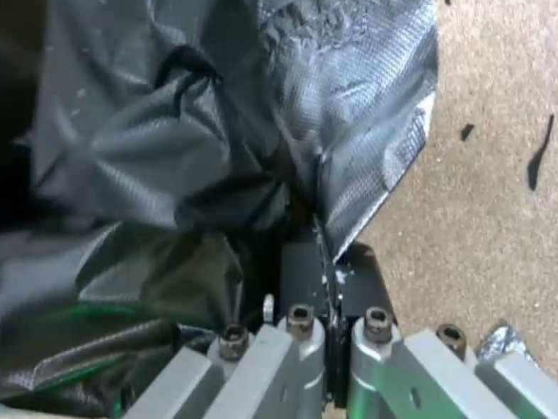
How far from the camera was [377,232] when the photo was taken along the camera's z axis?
13.10 inches

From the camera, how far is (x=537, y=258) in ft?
0.925

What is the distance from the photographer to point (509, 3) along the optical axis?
0.326 metres

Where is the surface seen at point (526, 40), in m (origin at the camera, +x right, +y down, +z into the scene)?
(0.235, -0.121, 0.314)

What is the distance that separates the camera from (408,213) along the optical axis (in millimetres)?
327

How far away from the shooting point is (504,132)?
30.6 cm

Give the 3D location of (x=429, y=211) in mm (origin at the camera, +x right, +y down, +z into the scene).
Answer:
(143, 2, 320)

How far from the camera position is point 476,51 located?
0.329 metres

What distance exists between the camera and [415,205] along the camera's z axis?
325 mm

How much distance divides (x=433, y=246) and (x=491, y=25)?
0.175 m

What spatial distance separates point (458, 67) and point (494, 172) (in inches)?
3.44

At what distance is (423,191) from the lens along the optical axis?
0.325 m

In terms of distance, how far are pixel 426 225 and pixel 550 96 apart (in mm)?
139

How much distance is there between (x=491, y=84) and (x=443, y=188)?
0.089 m

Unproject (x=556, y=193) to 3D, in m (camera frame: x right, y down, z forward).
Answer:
(0.240, -0.010, 0.283)

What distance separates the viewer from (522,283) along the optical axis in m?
0.283

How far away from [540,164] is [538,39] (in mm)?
93

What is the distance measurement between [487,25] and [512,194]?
0.431 ft
